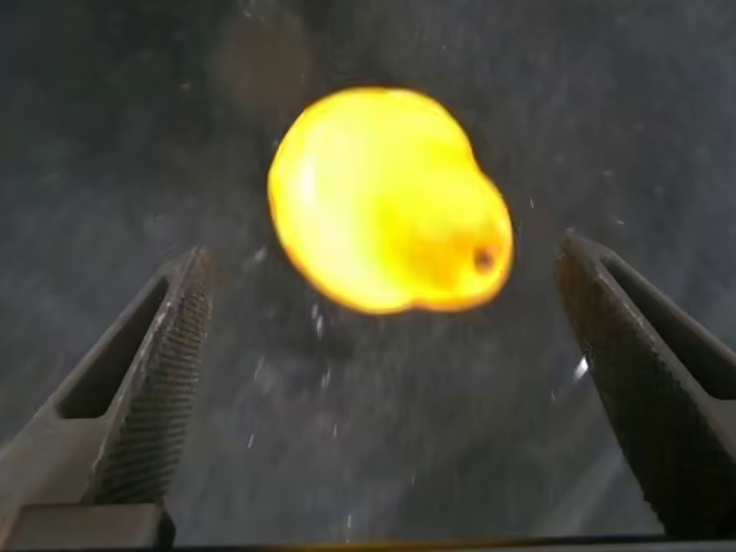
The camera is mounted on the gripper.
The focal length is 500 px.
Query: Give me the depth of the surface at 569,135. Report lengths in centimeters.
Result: That's 23.4 cm.
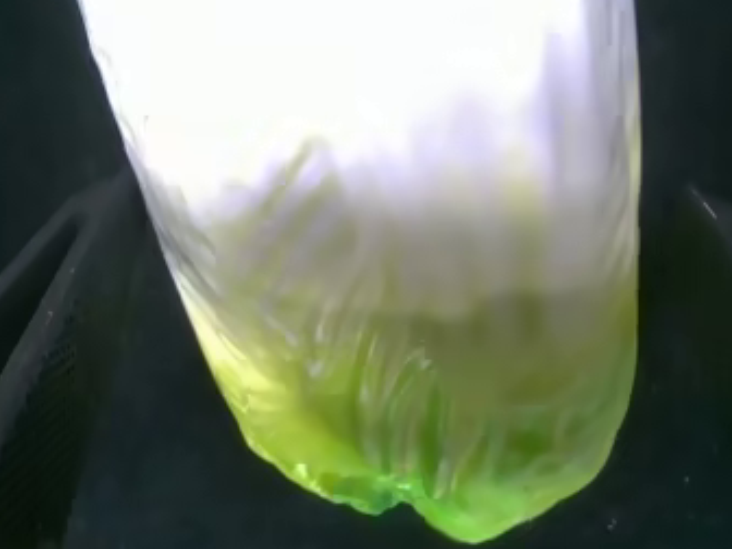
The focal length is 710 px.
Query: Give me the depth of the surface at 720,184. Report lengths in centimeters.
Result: That's 16.9 cm.
